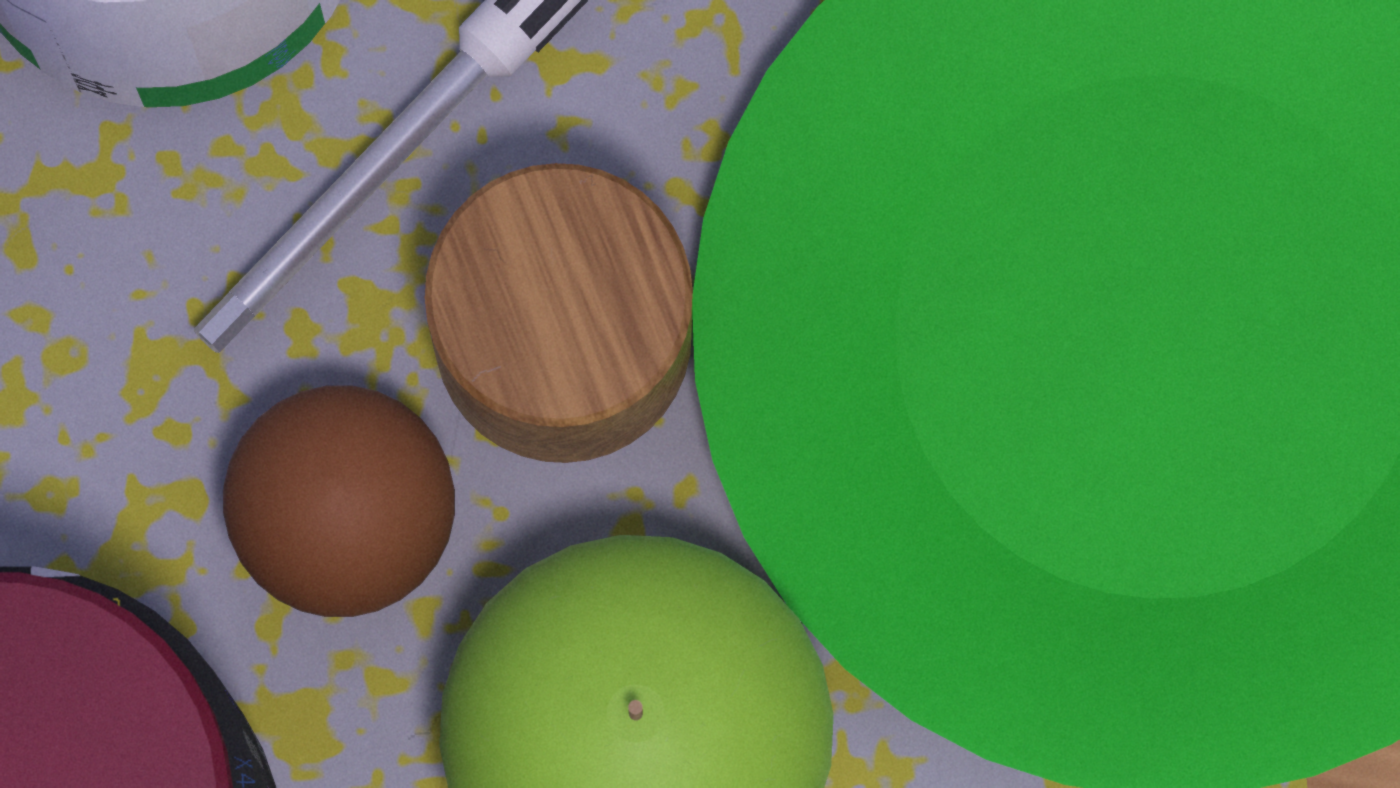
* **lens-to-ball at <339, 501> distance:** 104.0 cm.
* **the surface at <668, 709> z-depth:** 101.1 cm.
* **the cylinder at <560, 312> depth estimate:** 104.2 cm.
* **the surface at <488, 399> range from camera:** 103.9 cm.
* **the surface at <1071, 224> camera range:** 108.8 cm.
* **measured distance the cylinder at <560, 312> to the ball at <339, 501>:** 5.3 cm.
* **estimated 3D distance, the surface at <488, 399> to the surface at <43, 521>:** 9.8 cm.
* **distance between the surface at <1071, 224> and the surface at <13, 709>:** 23.2 cm.
